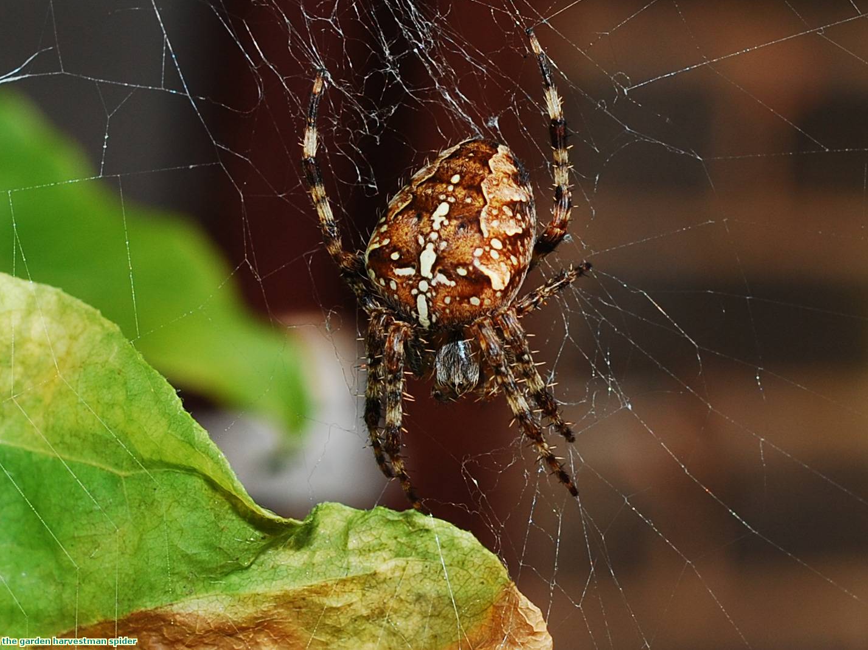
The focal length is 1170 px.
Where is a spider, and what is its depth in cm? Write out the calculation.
Location: (455, 282)
Opposite edges: (423, 509), (528, 29)
Size in the image = √((528 - 423)² + (509 - 29)²) = 491 px
Physical size ≈ 2.7 cm
Distance = focal length × physical size / size in the image = 1170 × 2.7 / 491 = 6.4 cm
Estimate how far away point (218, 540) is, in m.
0.036
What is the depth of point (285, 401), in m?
0.067
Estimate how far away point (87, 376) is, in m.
0.036
